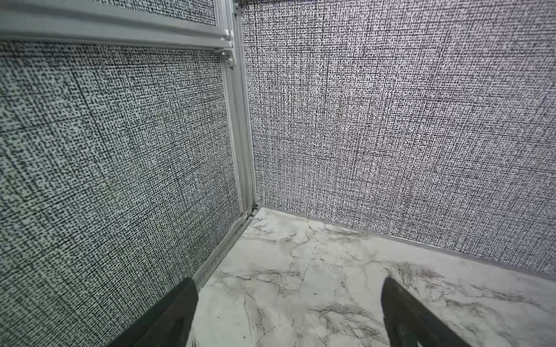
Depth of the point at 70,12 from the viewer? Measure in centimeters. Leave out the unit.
18.2
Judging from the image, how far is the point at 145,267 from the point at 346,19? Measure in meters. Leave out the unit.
0.540
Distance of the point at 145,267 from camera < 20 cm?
no
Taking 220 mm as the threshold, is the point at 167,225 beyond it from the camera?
yes
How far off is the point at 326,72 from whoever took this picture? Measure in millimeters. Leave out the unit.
398
